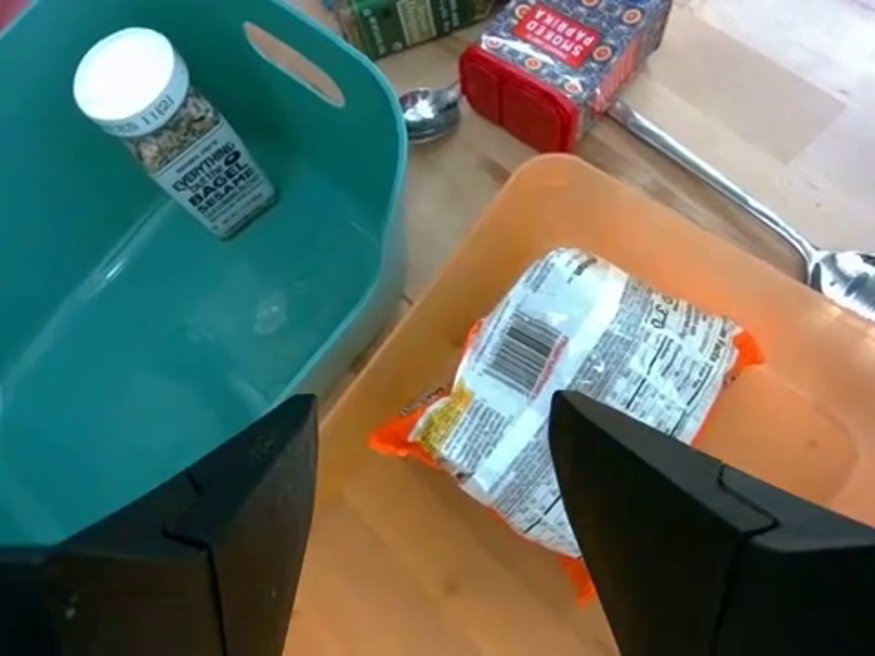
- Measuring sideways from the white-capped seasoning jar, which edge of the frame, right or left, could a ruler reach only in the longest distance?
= right
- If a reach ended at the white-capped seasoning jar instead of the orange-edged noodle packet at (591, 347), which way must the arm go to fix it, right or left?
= right
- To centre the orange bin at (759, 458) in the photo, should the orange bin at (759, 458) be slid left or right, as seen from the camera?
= left
